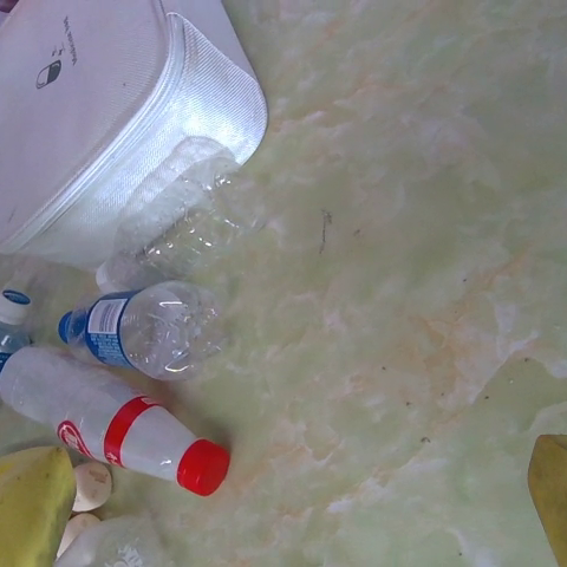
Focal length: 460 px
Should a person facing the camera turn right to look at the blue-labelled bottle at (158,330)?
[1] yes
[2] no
[1]
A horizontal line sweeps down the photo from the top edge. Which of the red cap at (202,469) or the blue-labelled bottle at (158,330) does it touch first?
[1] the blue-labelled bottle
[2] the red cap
[1]
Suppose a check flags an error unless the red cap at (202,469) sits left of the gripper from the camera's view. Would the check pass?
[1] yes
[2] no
[1]
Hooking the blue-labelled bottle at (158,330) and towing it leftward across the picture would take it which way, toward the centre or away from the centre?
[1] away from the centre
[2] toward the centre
[1]
